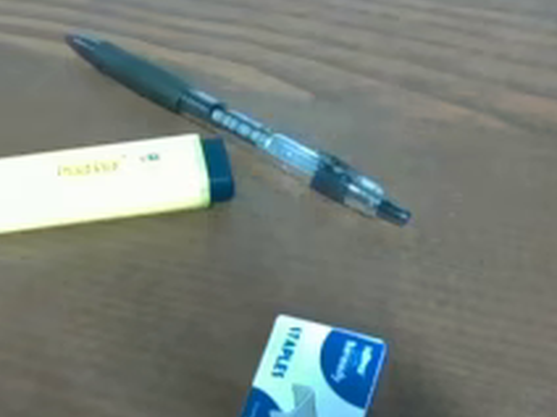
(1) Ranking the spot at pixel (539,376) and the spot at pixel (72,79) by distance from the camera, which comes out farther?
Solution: The spot at pixel (72,79) sits farther back.
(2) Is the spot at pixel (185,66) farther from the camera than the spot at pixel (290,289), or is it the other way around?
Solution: The spot at pixel (185,66) is farther.
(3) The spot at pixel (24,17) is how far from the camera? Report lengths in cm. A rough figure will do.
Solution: Maybe 33 cm.
